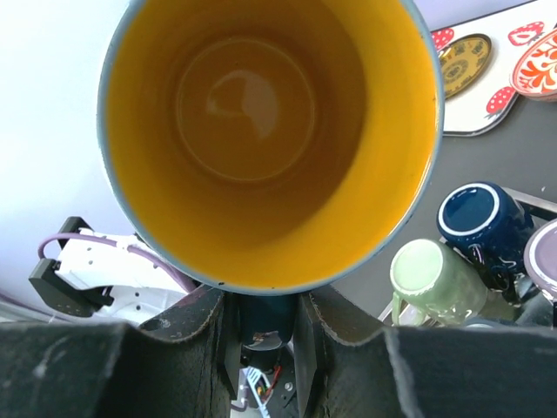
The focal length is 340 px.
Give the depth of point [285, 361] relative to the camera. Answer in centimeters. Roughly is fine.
It's 62 centimetres away.

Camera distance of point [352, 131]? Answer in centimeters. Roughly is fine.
13 centimetres, roughly.

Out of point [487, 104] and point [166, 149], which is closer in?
Point [166, 149], I think.

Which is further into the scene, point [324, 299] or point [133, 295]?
I think point [133, 295].

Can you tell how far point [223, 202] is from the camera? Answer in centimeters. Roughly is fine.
I'd estimate 14 centimetres.

